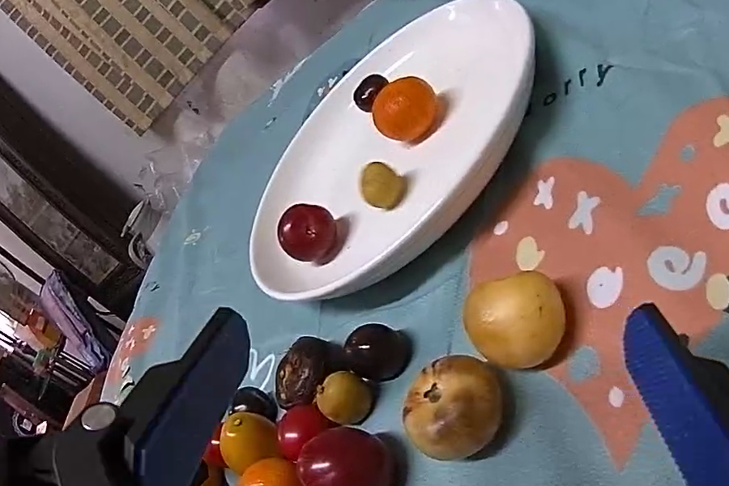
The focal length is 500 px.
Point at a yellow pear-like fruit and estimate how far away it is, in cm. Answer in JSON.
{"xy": [516, 317], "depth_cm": 16.9}
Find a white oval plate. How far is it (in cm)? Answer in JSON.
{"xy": [475, 49], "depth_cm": 34.7}
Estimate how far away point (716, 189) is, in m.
0.165
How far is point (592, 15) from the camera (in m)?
0.283
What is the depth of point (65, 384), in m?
2.467
